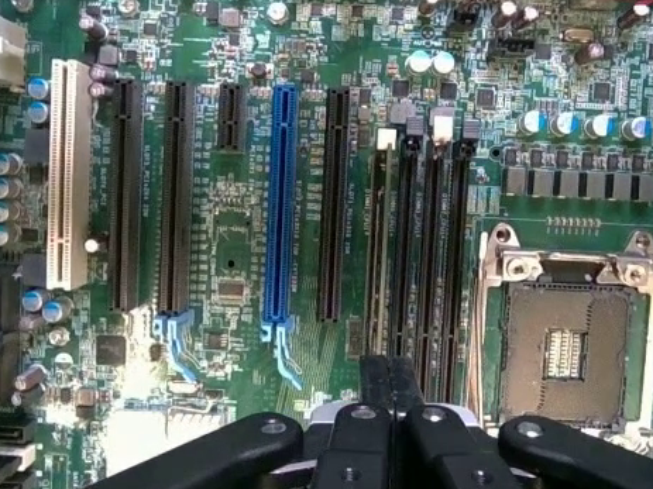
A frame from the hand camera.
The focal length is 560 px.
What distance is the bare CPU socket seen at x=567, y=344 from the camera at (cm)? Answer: ~22.0 cm
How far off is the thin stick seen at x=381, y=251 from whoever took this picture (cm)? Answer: ~21.7 cm
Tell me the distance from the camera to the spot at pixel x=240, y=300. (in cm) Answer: ~22.1 cm
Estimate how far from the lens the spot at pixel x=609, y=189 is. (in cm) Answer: ~20.9 cm
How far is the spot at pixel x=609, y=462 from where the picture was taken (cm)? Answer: ~9.2 cm
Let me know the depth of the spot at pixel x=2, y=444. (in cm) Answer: ~22.4 cm
